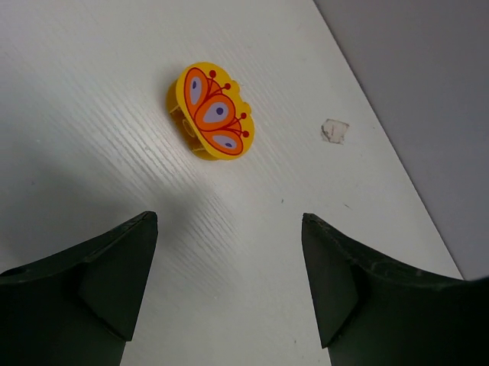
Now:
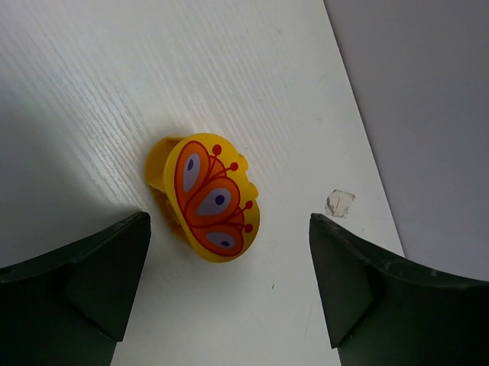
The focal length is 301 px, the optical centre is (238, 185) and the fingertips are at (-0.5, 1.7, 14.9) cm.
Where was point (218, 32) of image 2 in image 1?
out of view
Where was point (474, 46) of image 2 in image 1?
out of view
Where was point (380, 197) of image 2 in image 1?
[375, 126]
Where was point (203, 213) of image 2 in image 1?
[208, 121]
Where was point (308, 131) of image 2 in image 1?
[294, 70]
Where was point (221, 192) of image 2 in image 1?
[220, 105]
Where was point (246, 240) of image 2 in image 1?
[245, 143]
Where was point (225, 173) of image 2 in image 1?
[221, 91]
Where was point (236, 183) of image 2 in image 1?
[231, 99]
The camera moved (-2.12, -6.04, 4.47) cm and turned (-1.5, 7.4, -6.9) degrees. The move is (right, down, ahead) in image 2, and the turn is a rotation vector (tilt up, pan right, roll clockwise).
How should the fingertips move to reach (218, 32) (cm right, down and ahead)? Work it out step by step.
In image 1: out of view, so can't triangulate
Estimated depth ≈ 15.9 cm
Right of the camera = (x - centre x) × depth / focal length = (218 - 238) × 15.9 / 301 = -1.1 cm
Down from the camera = (y - centre y) × depth / focal length = (32 - 185) × 15.9 / 301 = -8.1 cm
From the fingertips = (right, down, depth) - fingertips = (-1.1, -8.1, 15.9) - (-0.5, 1.7, 14.9) = (-0.6, -9.8, 1.0) cm
If I closed now, would that point be between the fingertips? no
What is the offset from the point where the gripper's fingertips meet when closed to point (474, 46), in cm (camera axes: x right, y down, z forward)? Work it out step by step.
In image 1: out of view, so can't triangulate
Estimated depth ≈ 15.6 cm
Right of the camera ≈ 12.4 cm
Down from the camera ≈ -7.4 cm
From the fingertips = (right, down, depth) - fingertips = (12.4, -7.4, 15.6) - (-0.5, 1.7, 14.9) = (12.9, -9.1, 0.7) cm
If I closed now, would that point be between the fingertips? no
